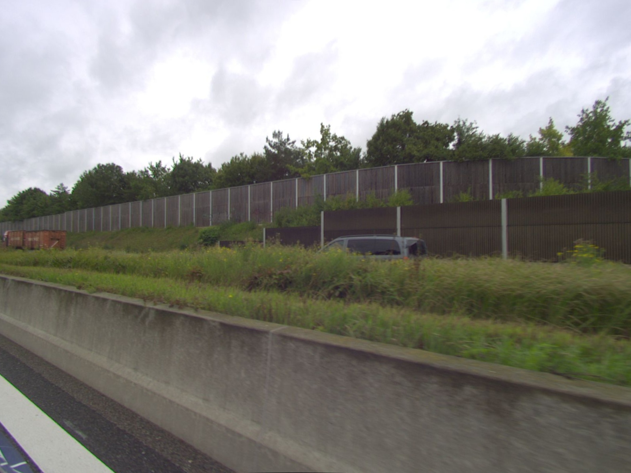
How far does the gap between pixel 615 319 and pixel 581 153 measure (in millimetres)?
40812

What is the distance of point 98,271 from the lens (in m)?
7.92

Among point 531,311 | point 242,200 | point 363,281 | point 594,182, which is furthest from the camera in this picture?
point 242,200

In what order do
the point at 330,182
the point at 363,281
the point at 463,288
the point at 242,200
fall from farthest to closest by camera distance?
1. the point at 242,200
2. the point at 330,182
3. the point at 363,281
4. the point at 463,288

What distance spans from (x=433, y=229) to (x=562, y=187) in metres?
12.8

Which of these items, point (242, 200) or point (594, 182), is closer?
point (594, 182)

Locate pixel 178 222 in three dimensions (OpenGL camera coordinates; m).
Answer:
(-21.09, 2.14, -59.28)

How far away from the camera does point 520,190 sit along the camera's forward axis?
34.2 m

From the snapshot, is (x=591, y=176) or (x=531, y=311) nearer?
(x=531, y=311)

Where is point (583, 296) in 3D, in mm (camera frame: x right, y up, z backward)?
(1945, -422, -2960)

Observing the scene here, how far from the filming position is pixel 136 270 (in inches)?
287

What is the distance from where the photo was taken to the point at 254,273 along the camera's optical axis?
521cm

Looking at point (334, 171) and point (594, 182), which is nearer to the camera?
point (594, 182)

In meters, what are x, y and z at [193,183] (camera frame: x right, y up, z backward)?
(-19.45, 8.21, -61.55)

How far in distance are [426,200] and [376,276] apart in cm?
3365

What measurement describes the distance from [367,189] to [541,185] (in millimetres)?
14684

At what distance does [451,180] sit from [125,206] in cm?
5844

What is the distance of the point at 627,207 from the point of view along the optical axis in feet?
58.5

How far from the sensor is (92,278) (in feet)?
22.5

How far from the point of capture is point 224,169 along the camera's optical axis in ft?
174

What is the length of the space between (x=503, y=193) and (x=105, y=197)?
70618mm

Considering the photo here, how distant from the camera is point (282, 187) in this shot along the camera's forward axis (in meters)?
45.7

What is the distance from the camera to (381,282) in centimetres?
424
